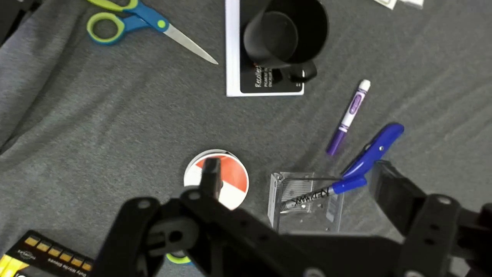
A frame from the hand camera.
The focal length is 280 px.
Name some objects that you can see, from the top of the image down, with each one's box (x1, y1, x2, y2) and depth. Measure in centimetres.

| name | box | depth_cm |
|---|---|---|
| blue and green scissors | [86, 0, 218, 64] | 38.4 |
| black mug | [243, 0, 329, 83] | 39.9 |
| purple marker | [326, 80, 371, 156] | 47.9 |
| round tape roll | [184, 149, 249, 210] | 44.5 |
| clear plastic box | [268, 172, 344, 233] | 49.0 |

